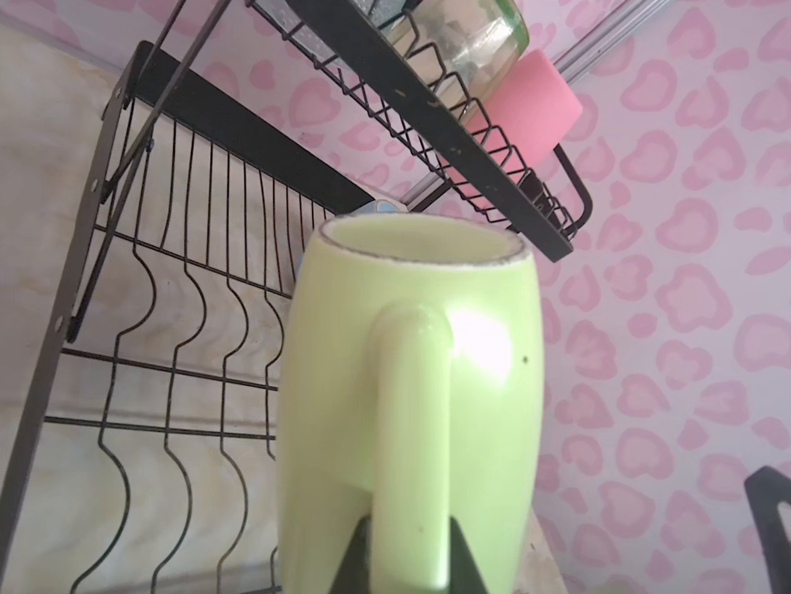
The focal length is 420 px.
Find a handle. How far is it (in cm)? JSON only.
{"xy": [410, 334], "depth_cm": 8.1}
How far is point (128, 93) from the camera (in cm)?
30.6
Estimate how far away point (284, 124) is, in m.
0.566
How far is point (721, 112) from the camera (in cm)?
56.8
